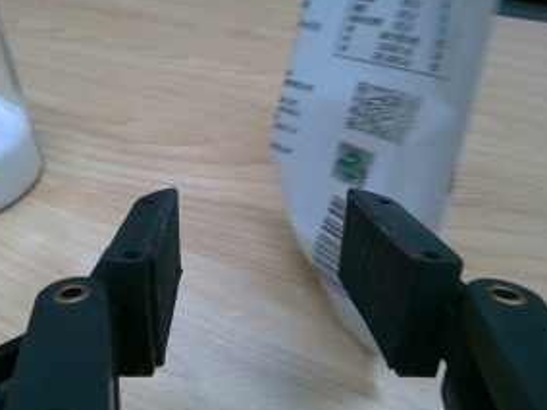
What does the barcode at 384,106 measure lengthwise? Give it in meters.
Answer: 0.020 m
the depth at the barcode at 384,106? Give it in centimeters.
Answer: 12.4 cm
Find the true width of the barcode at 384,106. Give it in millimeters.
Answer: 14 mm
